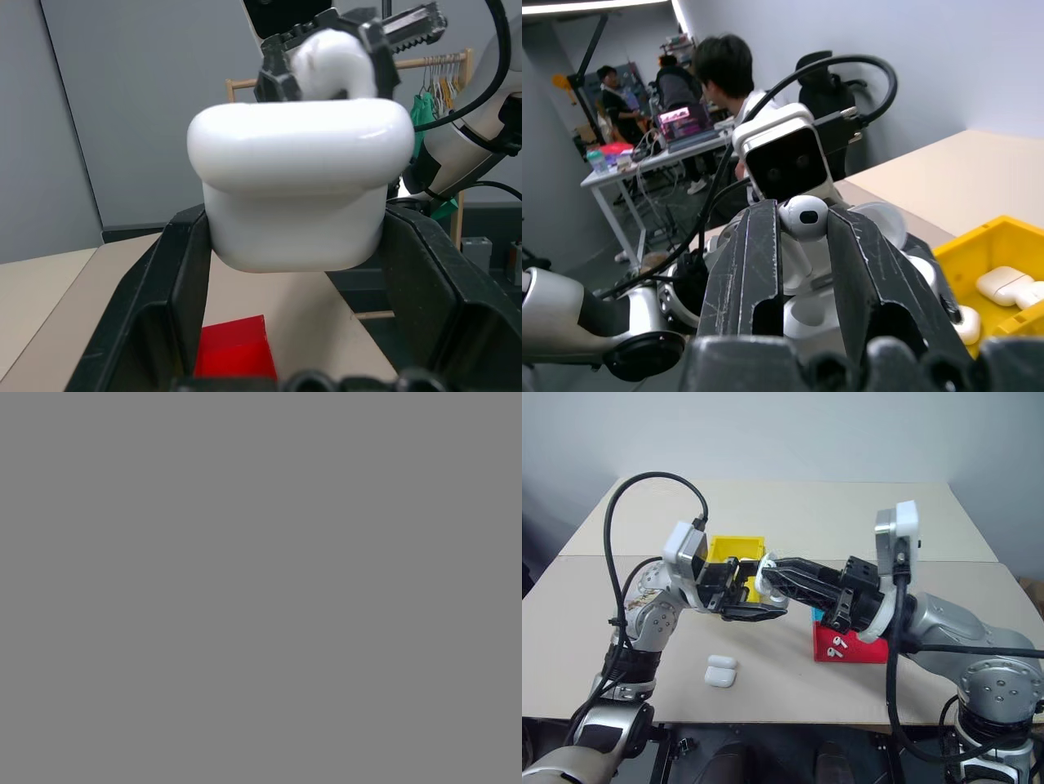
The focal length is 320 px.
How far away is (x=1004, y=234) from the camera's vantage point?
34.5 centimetres

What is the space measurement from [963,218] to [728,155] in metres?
0.424

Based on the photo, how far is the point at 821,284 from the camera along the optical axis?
167 mm

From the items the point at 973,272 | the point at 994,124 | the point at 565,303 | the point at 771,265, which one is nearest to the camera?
the point at 771,265

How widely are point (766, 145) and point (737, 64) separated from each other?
0.990 metres

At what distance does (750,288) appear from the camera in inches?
2.41

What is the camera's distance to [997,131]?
30.11 inches

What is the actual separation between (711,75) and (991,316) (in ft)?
3.336

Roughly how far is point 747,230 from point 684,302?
0.231 m

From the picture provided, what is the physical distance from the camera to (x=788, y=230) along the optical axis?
0.332 feet

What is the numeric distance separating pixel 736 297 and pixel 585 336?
0.254m

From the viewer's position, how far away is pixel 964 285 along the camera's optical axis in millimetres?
341

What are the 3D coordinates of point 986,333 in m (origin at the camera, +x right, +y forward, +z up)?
(0.201, 0.308, -0.132)

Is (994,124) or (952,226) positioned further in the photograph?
(994,124)

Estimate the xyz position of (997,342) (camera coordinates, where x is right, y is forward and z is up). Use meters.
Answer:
(0.032, 0.046, -0.021)

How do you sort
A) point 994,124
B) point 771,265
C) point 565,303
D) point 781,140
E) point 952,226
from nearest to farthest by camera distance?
point 771,265, point 781,140, point 565,303, point 952,226, point 994,124

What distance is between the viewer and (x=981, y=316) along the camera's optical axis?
1.066 ft

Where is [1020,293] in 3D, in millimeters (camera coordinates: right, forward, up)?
(242, 321, -98)

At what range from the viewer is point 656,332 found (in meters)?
0.271

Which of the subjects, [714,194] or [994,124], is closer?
[714,194]

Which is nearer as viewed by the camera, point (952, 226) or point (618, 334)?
point (618, 334)

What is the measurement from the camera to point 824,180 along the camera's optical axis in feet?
0.600

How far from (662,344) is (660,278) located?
55 mm
